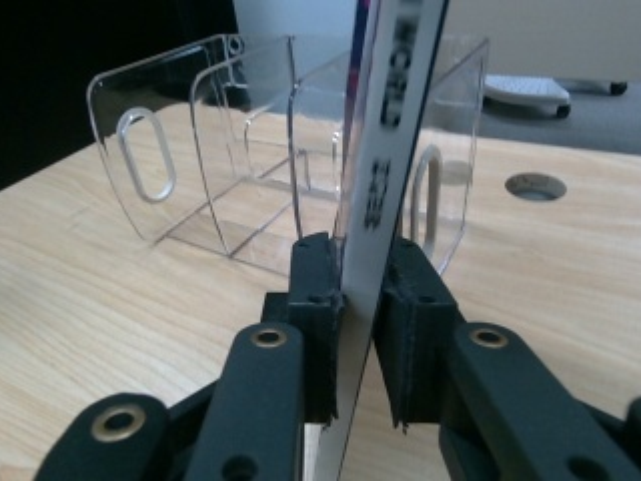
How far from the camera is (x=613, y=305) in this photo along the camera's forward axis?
271 mm

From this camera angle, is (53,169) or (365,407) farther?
(53,169)

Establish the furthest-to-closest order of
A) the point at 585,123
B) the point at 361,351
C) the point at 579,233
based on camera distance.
1. the point at 585,123
2. the point at 579,233
3. the point at 361,351

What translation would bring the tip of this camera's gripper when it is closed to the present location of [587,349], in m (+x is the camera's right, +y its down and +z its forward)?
(0.145, 0.056, 0.136)

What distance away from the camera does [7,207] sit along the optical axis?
0.480 meters

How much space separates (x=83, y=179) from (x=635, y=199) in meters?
0.563

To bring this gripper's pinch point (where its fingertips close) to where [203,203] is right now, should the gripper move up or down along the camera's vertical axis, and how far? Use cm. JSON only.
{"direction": "up", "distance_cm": 4.3}

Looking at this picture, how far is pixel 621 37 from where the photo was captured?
1197 millimetres

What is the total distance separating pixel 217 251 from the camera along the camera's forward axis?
1.197 ft

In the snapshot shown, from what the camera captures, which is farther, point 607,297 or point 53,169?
point 53,169

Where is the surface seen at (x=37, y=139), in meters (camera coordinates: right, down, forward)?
(-0.909, -0.324, 1.371)

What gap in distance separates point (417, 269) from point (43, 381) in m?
0.289

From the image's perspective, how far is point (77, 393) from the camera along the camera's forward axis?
0.268 m

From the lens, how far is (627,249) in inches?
12.15

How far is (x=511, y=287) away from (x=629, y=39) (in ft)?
4.211

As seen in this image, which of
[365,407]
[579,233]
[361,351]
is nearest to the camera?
[361,351]

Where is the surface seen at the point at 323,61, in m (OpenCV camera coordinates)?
(0.002, -0.147, 0.357)

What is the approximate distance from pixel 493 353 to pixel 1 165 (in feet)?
5.262

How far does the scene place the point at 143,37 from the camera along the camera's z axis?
5.166 ft

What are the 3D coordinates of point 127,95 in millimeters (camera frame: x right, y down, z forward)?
(-148, -111, 329)

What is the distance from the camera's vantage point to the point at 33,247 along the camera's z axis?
0.409 m

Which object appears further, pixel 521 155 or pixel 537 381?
pixel 521 155

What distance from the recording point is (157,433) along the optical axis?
5.3 centimetres

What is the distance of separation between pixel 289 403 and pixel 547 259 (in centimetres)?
30.3

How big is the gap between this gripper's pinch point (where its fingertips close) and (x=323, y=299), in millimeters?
34

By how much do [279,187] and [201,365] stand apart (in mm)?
214

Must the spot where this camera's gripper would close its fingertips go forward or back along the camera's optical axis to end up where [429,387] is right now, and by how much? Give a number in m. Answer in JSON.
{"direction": "back", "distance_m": 0.033}
